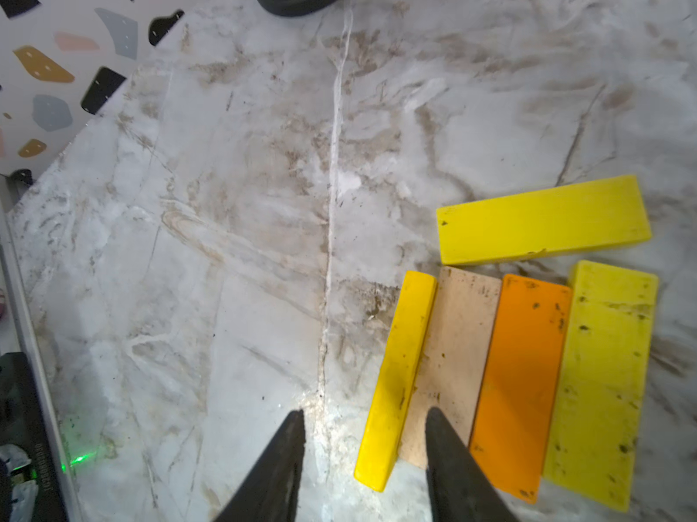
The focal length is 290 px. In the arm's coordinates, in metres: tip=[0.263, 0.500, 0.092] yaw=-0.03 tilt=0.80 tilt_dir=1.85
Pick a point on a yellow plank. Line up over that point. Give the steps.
Yellow plank: at (393, 390)
Spot straight below the gripper: (394, 406)
Gap right in the image ≈ 0.000 m
Gap up in the image ≈ 0.006 m
Image right, in the arm's axes = (cos(yaw), sin(yaw)) = (cos(-0.03), sin(-0.03)) = (1.000, -0.030)
Image up, in the arm's axes = (-sin(yaw), cos(yaw)) = (0.030, 1.000)
Move = gap right × image right + gap up × image up = 0.000 × (1.000, -0.030) + 0.006 × (0.030, 1.000) = (0.000, 0.006) m
Goal = tip + move = (0.263, 0.500) + (0.000, 0.006) = (0.263, 0.506) m
Distance to move = √(0.000² + 0.006²) = 0.006 m
Already lined up (within 0.02 m)? 0.006 < 0.02, so yes
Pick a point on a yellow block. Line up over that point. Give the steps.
Yellow block: at (590, 452)
Spot straight below the gripper: (394, 406)
Gap right in the image ≈ 0.077 m
Gap up in the image ≈ -0.014 m
Image right, in the arm's axes = (cos(yaw), sin(yaw)) = (cos(-0.03), sin(-0.03)) = (1.000, -0.030)
Image up, in the arm's axes = (-sin(yaw), cos(yaw)) = (0.030, 1.000)
Move = gap right × image right + gap up × image up = 0.077 × (1.000, -0.030) + (-0.014) × (0.030, 1.000) = (0.077, -0.016) m
Goal = tip + move = (0.263, 0.500) + (0.077, -0.016) = (0.340, 0.484) m
Distance to move = √(0.077² + (-0.016)²) = 0.079 m
Already lined up (within 0.02 m)? 0.079 ≥ 0.02, so no
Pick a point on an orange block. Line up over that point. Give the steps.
Orange block: at (509, 437)
Spot straight below the gripper: (394, 406)
Gap right in the image ≈ 0.048 m
Gap up in the image ≈ -0.012 m
Image right, in the arm's axes = (cos(yaw), sin(yaw)) = (cos(-0.03), sin(-0.03)) = (1.000, -0.030)
Image up, in the arm's axes = (-sin(yaw), cos(yaw)) = (0.030, 1.000)
Move = gap right × image right + gap up × image up = 0.048 × (1.000, -0.030) + (-0.012) × (0.030, 1.000) = (0.048, -0.013) m
Goal = tip + move = (0.263, 0.500) + (0.048, -0.013) = (0.311, 0.487) m
Distance to move = √(0.048² + (-0.013)²) = 0.050 m
Already lined up (within 0.02 m)? 0.050 ≥ 0.02, so no
